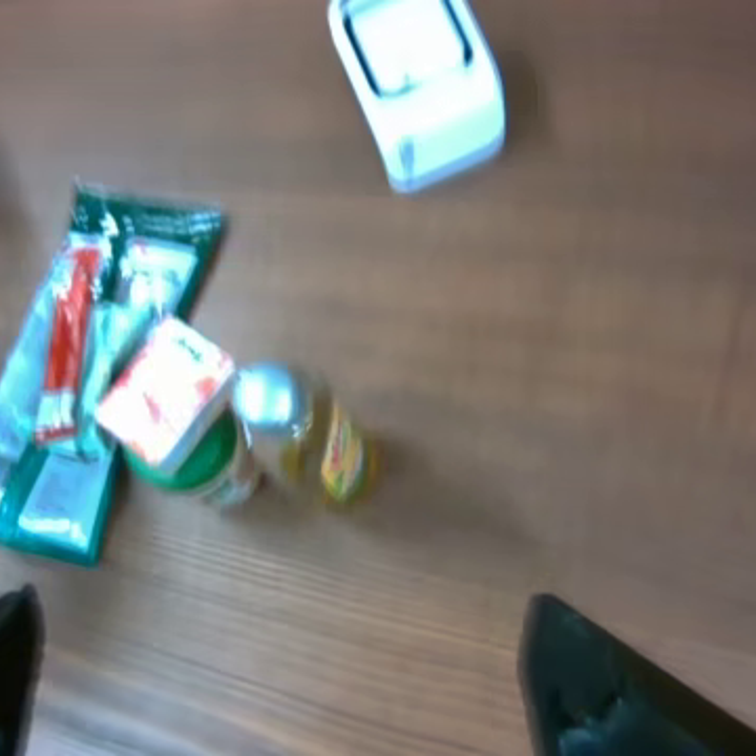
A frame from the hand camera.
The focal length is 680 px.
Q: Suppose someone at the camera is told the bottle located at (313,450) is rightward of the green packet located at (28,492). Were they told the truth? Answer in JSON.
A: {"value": "yes"}
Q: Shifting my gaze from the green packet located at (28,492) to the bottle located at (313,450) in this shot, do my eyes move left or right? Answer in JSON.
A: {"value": "right"}
